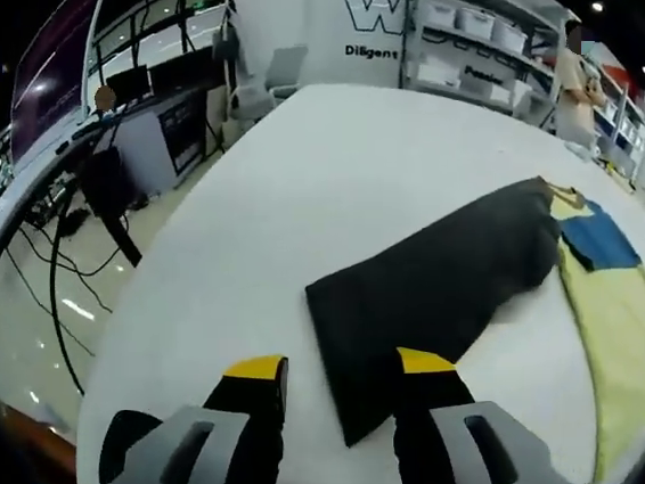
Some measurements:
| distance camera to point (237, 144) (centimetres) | 36.0 |
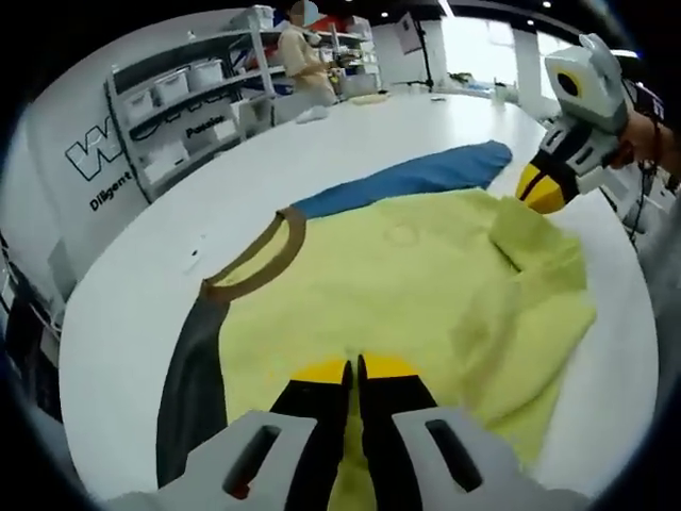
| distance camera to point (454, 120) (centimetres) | 53.6 |
